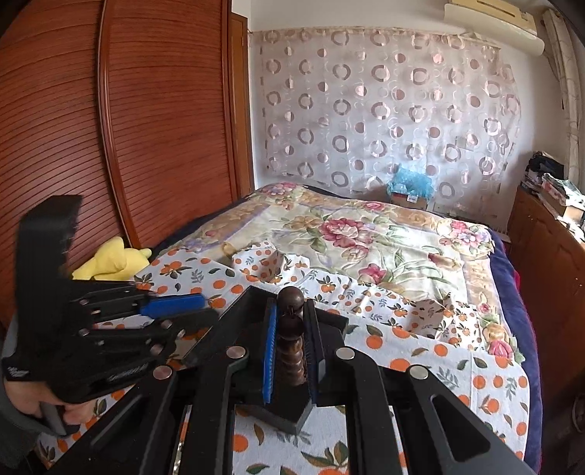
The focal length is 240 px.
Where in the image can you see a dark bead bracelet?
[290,331]

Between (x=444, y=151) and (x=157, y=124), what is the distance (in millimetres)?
1904

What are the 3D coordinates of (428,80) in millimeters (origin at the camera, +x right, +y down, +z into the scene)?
(1025, -1205, 1297)

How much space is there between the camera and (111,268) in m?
0.54

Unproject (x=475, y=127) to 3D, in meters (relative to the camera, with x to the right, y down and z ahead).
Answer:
(1.387, -0.855, 1.276)

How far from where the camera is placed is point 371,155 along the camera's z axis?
181.2cm

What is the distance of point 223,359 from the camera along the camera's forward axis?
7.1 centimetres

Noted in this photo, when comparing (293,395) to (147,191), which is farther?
(147,191)

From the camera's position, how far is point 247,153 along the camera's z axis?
86.20 inches

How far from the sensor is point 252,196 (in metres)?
1.37

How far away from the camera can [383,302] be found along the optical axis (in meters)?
0.67

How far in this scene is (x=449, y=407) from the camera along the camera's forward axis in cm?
4.6

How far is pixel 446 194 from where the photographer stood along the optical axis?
1.63 meters

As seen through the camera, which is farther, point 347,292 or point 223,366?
point 347,292

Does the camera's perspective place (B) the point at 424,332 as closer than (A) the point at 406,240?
Yes

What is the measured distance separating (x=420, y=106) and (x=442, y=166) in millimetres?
509

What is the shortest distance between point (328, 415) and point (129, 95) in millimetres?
1068

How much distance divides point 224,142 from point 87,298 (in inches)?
48.58
